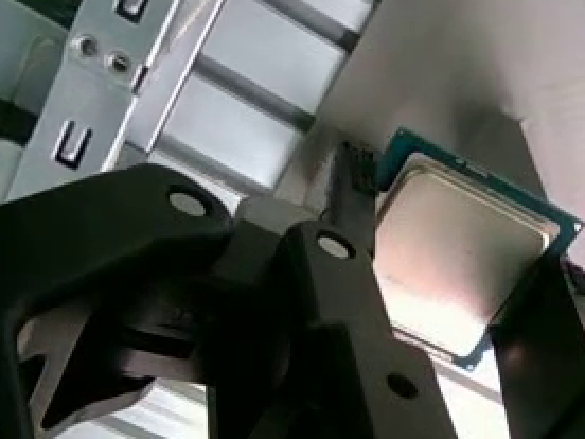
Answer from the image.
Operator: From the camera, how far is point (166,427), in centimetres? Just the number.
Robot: 45.3
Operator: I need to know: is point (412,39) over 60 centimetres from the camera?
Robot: No.
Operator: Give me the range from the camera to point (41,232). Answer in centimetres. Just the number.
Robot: 9.5
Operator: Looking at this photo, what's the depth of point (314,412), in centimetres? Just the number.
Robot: 8.9
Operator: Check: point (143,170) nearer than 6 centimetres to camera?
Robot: No.
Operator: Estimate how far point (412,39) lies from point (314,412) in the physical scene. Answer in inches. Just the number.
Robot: 10.8
